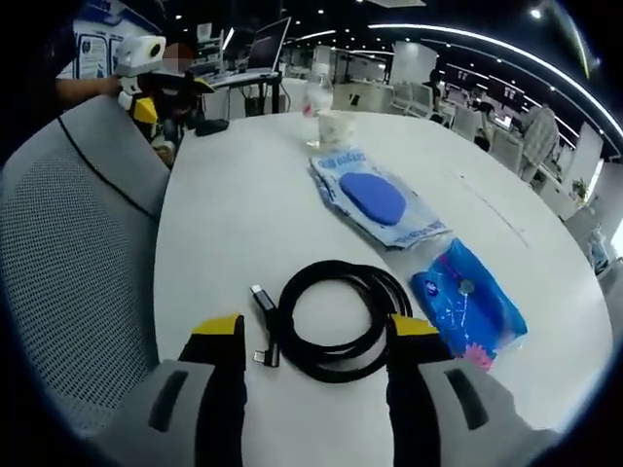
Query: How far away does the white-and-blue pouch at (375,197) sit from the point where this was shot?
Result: Maybe 267 millimeters.
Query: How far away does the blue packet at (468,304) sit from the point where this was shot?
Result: Maybe 151 millimeters.
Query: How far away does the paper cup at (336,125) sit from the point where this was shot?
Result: Maybe 311 millimeters.
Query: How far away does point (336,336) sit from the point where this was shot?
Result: Maybe 148 millimeters.
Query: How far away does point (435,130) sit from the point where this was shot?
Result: Maybe 713 millimeters.
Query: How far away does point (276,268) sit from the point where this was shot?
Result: Maybe 192 millimeters.
